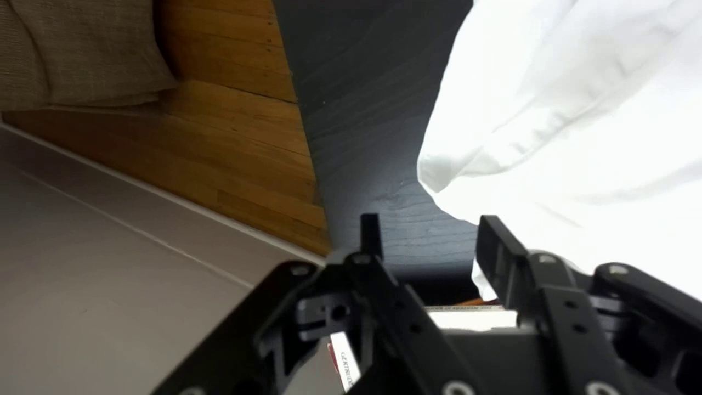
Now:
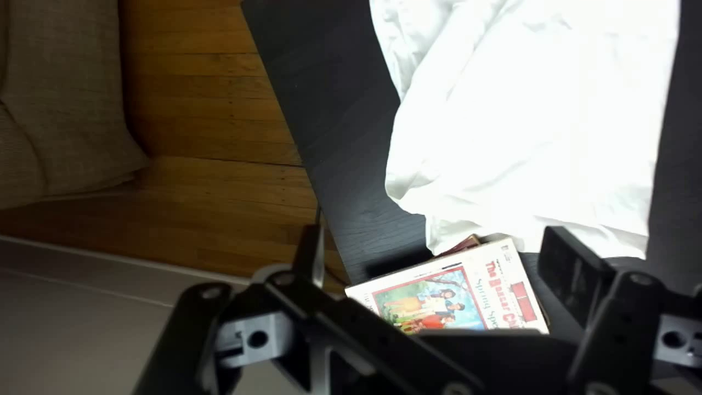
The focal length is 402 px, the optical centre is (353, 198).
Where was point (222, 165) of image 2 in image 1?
[252, 99]
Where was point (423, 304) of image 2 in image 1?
hidden
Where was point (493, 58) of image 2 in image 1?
out of view
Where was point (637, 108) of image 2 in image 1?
out of view
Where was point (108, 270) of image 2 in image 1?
[125, 196]
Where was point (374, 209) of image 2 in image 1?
[397, 197]
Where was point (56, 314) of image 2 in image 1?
[55, 235]
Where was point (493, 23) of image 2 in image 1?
out of view
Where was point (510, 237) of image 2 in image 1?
hidden
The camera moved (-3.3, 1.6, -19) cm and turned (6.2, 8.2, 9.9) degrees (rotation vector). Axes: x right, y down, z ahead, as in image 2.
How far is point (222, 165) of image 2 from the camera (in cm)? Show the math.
In image 1: (252, 99)
Lens distortion: small
Corrected for the turn = (252, 99) rotated by (-6.2, -8.2, -9.9) degrees = (178, 165)
Shift in x = 178 - 222 = -44 px
Pixels from centre = 178 - 353 = -175 px
Depth = (focal length × move right - pixels from centre × move ahead) / shift = (402 × (-3.3) - (-175) × (-19)) / (-44) = (-1326.6 - 3325) / (-44) = -4651.6 / (-44) = 105.7 cm
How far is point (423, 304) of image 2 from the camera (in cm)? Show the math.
In image 1: hidden, so can't triangulate
Depth by eye ≈ 44.1 cm
